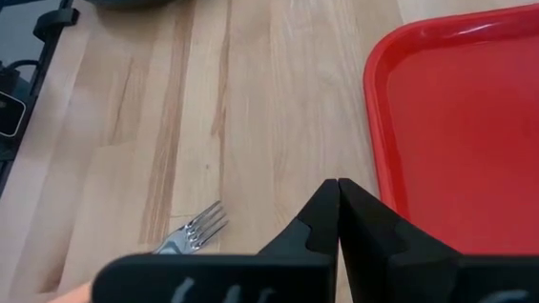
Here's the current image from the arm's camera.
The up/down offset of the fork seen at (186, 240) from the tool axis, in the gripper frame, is 0.115 m down.
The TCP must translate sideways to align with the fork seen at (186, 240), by 0.110 m left.
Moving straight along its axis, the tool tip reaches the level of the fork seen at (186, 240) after 0.113 m.
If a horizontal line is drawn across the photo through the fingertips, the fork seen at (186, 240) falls below it.
